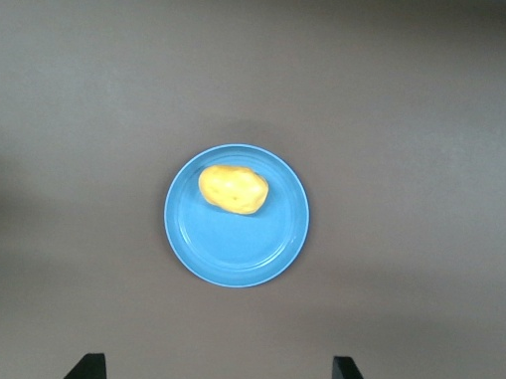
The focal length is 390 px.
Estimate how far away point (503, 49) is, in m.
0.514
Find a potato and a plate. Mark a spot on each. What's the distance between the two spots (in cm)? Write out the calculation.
Potato: at (234, 189), depth ≈ 48.9 cm
Plate: at (247, 254), depth ≈ 54.6 cm
Gap across the image ≈ 8.8 cm
Depth gap = 54.6 - 48.9 = 5.7 cm
Total distance = √(gap across the image² + depth gap²) = √(8.8² + 5.7²) = 10.5 cm
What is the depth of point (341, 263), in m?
0.556
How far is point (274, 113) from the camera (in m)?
0.531
